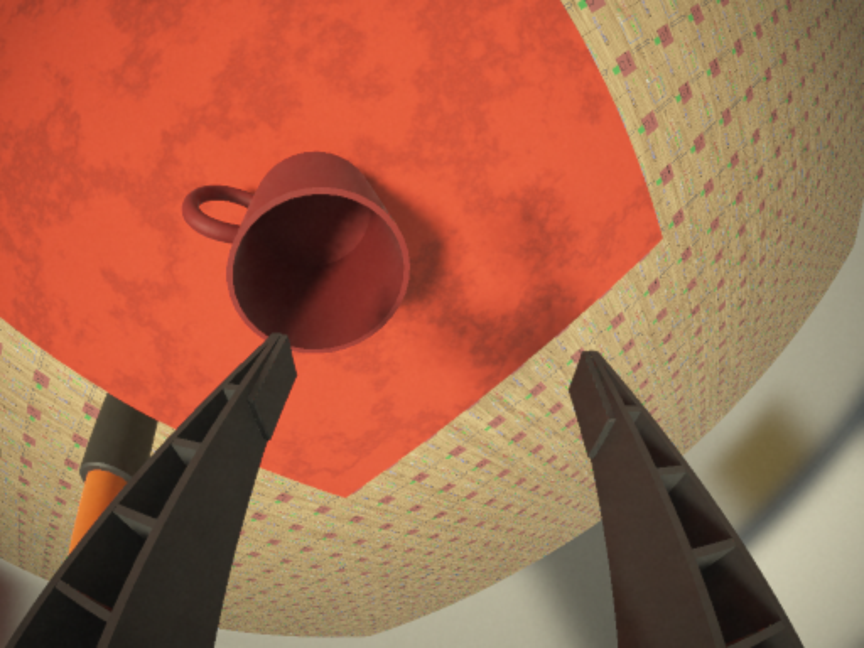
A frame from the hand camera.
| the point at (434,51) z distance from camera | 21 centimeters |
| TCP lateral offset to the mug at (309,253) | left 10 centimeters |
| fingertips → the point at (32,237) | 33 centimeters |
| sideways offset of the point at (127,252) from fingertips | left 24 centimeters |
